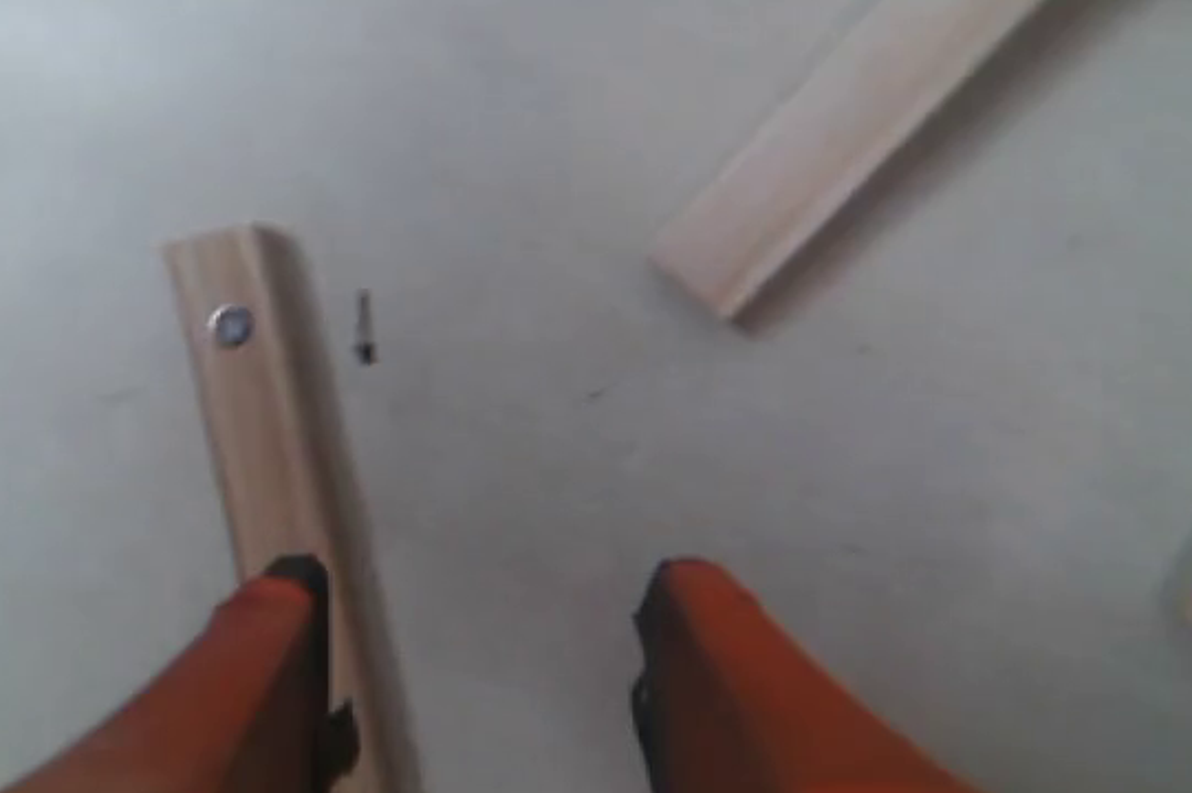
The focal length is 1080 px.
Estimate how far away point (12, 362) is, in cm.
20.6
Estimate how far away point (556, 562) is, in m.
0.19
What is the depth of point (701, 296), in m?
0.18
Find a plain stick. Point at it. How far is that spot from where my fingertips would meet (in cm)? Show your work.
Where the fingertips would meet: at (494, 638), depth ≈ 12.0 cm
Plain stick: at (900, 87), depth ≈ 17.0 cm
Ahead = object depth - fingertip depth = 17.0 - 12.0 = 5.0 cm
Right of the fingertips ≈ 6.3 cm
Down from the fingertips ≈ -7.3 cm
Straight-line distance = sqrt(ahead^2 + right^2 + down^2) = sqrt(5.0^2 + 6.3^2 + (-7.3)^2) = 10.9 cm
